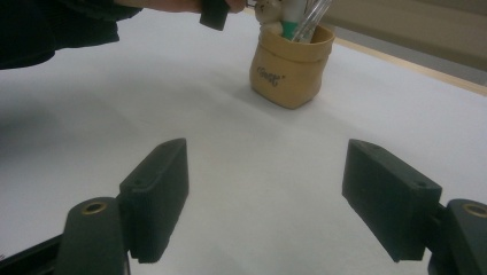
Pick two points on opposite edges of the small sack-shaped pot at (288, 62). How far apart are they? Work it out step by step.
Actual span ~ 7.5 cm
Edge pixels: (256, 53), (322, 72)
Span in pixels = sqrt((322 - 256)**2 + (72 - 53)**2) = 69 px
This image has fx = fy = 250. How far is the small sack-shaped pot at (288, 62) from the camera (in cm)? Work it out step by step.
Depth = focal length * actual span / span in pixels = 250 * 7.5 / 69 = 27.2 cm
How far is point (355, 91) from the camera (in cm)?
33.3
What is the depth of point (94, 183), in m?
0.191
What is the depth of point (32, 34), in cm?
17.8
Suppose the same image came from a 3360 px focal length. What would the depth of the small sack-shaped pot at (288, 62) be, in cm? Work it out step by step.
Depth = focal length * actual span / span in pixels = 3360 * 7.5 / 69 = 365.2 cm
